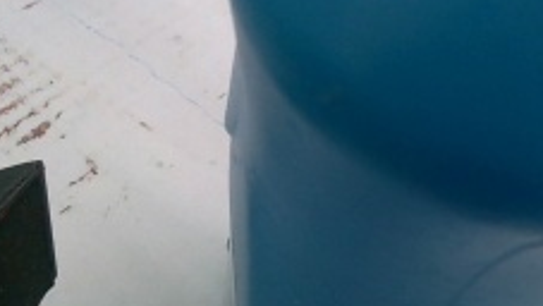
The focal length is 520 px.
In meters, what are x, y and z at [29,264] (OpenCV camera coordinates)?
(-0.039, 0.018, 0.083)

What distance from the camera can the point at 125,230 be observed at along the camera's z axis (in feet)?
0.653

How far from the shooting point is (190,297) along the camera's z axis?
0.606 feet

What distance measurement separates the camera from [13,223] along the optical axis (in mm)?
77

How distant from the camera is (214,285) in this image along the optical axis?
189 millimetres

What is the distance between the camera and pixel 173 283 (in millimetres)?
188

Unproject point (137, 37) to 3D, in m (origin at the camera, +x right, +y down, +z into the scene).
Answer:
(-0.071, -0.061, 0.270)

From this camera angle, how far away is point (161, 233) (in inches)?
7.87

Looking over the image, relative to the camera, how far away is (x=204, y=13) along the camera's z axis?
0.288 meters

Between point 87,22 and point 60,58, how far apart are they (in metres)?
0.030

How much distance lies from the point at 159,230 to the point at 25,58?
0.122 meters

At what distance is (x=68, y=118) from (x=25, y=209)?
0.161 metres

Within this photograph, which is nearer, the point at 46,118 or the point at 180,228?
the point at 180,228

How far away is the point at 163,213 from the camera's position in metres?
0.205

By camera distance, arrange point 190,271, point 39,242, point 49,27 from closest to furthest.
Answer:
1. point 39,242
2. point 190,271
3. point 49,27

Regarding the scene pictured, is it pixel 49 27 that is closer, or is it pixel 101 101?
pixel 101 101

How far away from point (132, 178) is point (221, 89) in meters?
0.064
